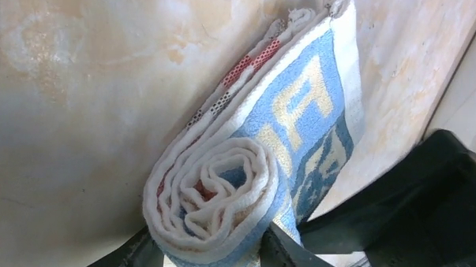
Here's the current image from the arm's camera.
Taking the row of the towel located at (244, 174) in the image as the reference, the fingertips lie below it.
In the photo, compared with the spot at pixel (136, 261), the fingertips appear higher.
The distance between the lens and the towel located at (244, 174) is 136 mm.
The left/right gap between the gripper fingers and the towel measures 14 mm to the right.
